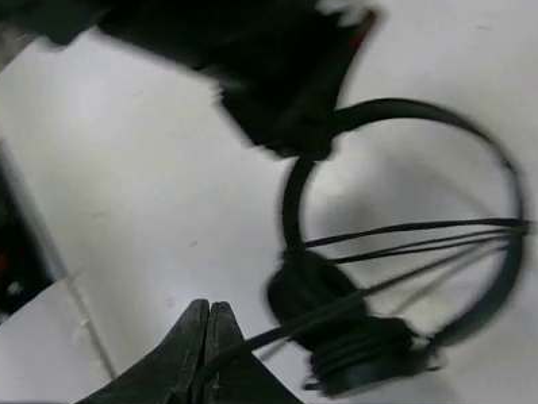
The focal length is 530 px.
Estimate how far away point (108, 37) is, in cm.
22.8
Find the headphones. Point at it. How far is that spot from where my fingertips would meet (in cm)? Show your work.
Where the fingertips would meet: at (210, 311), depth ≈ 14.9 cm
Headphones: at (358, 347), depth ≈ 29.9 cm
Ahead = object depth - fingertip depth = 29.9 - 14.9 = 15.0 cm
Right of the fingertips ≈ 7.8 cm
Down from the fingertips ≈ 4.0 cm
Distance = sqrt(ahead^2 + right^2 + down^2) = sqrt(15.0^2 + 7.8^2 + 4.0^2) = 17.4 cm
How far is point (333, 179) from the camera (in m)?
0.458
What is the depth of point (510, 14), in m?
0.432
